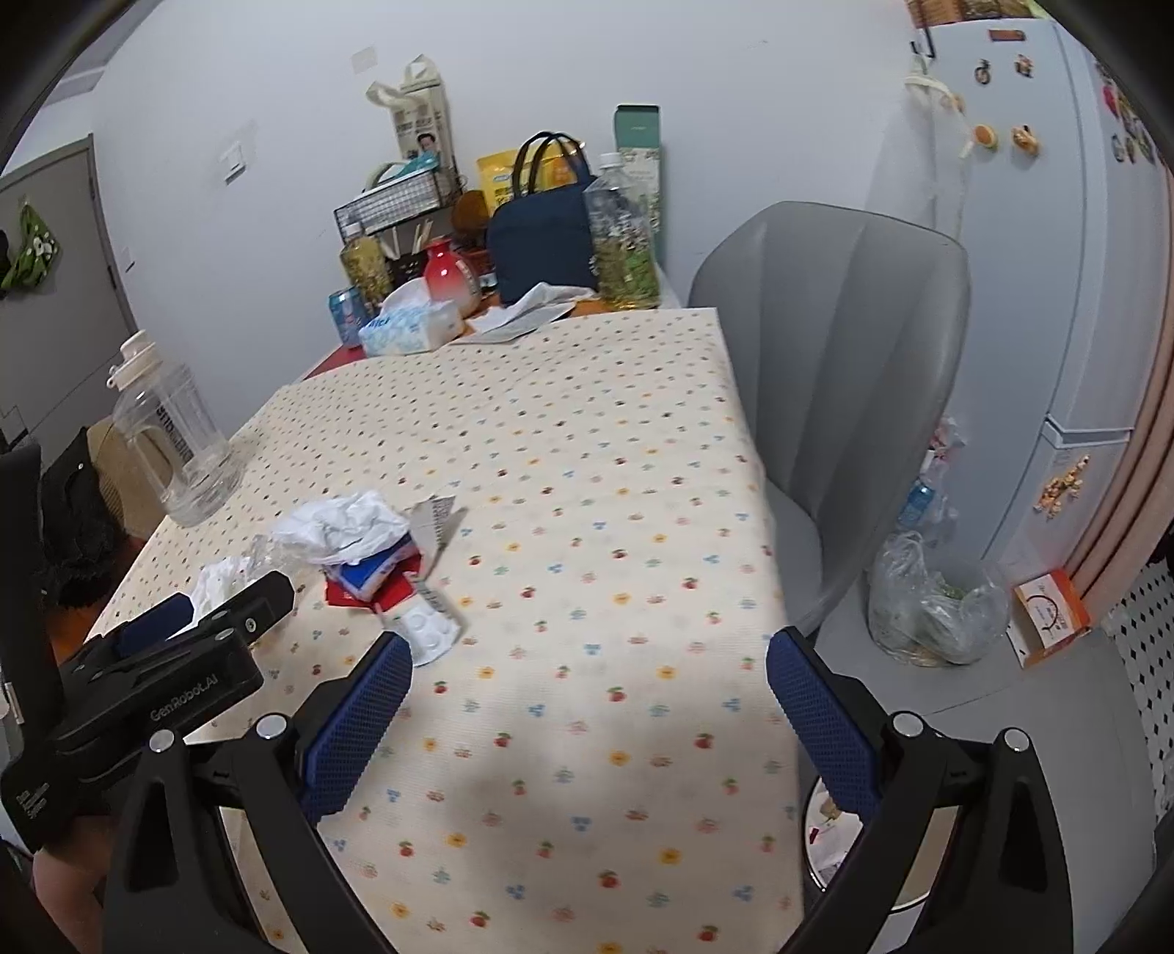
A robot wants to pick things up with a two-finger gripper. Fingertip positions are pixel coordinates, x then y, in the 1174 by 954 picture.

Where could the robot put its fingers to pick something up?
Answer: [[418, 627], [458, 597]]

